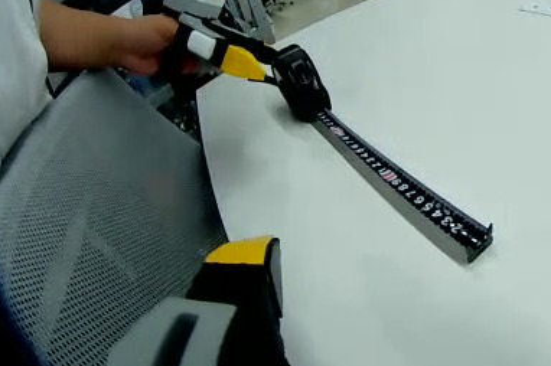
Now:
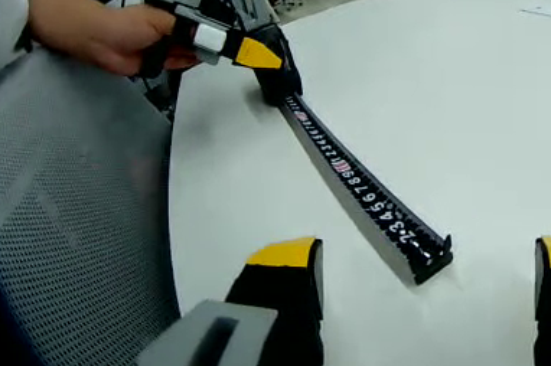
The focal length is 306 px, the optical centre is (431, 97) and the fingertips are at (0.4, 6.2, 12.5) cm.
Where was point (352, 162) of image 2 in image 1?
[397, 170]
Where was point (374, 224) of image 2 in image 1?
[429, 221]
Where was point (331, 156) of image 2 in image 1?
[377, 167]
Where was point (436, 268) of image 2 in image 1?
[481, 249]
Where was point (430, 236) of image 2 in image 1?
[475, 226]
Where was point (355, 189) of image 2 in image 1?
[406, 194]
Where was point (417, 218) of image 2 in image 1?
[462, 212]
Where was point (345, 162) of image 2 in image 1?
[391, 171]
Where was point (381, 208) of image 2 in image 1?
[431, 207]
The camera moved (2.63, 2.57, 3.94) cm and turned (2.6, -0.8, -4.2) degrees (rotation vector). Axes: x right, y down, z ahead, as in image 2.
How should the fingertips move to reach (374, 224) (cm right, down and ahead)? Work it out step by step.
In image 1: (429, 221)
Lens distortion: too large to triangulate
Depth by eye ≈ 16.0 cm
Right of the camera ≈ -3.2 cm
Down from the camera ≈ 7.1 cm
Offset = (right, down, depth) − fingertips = (-3.2, 7.1, 16.0) − (0.4, 6.2, 12.5) = (-3.6, 0.9, 3.5) cm
Between the fingers? no
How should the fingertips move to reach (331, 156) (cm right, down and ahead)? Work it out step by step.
In image 1: (377, 167)
Lens distortion: too large to triangulate
Depth by eye ≈ 21.6 cm
Right of the camera ≈ -7.5 cm
Down from the camera ≈ 4.4 cm
Offset = (right, down, depth) − fingertips = (-7.5, 4.4, 21.6) − (0.4, 6.2, 12.5) = (-7.9, -1.8, 9.1) cm
Between the fingers? no
